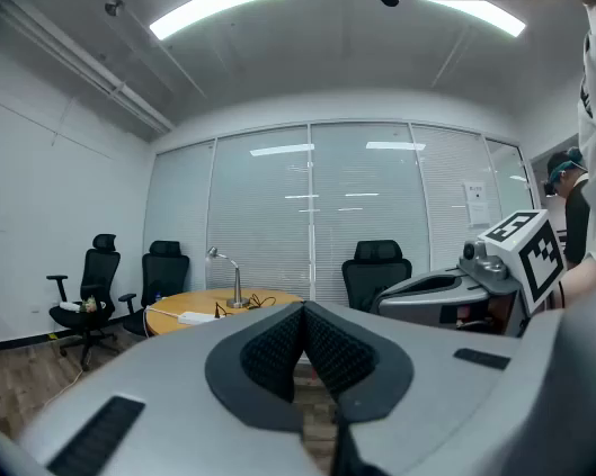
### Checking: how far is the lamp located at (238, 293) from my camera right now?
1.05 m

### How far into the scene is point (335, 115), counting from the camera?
1.49 m

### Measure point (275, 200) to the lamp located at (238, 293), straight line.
0.88 m

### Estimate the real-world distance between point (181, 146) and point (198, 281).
1.70 m

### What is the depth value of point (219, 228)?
1.64 m

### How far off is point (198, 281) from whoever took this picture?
1.66 m

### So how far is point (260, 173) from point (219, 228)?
0.70 m

